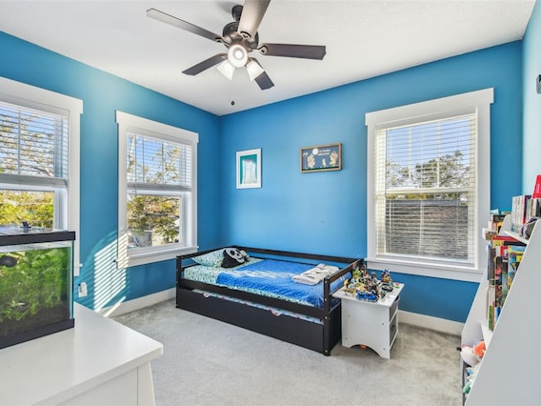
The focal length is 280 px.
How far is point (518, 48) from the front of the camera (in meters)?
2.30

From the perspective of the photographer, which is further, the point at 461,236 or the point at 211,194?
the point at 211,194

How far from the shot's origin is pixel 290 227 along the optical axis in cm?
363

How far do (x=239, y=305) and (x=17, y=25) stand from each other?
3.00 m

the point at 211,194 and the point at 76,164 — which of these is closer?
the point at 76,164

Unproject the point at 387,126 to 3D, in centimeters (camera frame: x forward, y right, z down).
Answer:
(293, 125, -82)

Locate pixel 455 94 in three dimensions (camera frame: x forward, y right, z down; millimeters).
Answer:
(2553, 1742, -1015)

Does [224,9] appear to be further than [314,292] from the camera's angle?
No

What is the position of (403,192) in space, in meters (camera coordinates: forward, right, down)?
(2.85, 1.39, -0.10)

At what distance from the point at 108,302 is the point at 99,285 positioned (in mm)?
225

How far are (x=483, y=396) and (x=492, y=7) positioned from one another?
2424 millimetres

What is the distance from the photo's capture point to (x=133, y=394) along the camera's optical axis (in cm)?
77

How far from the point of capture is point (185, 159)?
3.85 meters

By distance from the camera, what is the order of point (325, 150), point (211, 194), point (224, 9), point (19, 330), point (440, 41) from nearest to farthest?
1. point (19, 330)
2. point (224, 9)
3. point (440, 41)
4. point (325, 150)
5. point (211, 194)

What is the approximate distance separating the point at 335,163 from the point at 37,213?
3.02m

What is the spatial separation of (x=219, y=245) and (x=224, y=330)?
177 cm

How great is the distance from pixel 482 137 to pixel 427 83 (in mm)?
747

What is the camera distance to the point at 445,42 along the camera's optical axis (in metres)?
2.34

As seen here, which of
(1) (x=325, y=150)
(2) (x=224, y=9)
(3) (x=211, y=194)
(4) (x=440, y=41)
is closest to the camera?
(2) (x=224, y=9)

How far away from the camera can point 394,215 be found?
2921 millimetres

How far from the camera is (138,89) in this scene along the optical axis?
10.7 ft

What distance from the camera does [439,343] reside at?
2.37 metres

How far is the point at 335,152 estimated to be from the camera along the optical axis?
127 inches
